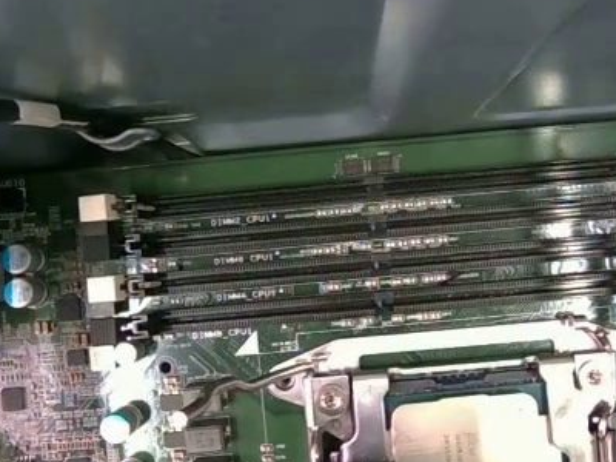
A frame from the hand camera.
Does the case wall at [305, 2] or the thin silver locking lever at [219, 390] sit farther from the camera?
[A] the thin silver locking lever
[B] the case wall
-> [A]
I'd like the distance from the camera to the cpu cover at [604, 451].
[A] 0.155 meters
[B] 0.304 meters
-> [A]
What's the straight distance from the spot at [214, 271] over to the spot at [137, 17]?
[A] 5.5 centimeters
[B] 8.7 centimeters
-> [B]
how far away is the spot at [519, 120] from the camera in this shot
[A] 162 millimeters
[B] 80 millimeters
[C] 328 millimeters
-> [A]
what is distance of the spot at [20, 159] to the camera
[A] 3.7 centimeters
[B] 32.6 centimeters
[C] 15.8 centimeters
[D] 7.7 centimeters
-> [C]
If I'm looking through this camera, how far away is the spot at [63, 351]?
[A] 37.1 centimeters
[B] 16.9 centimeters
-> [B]
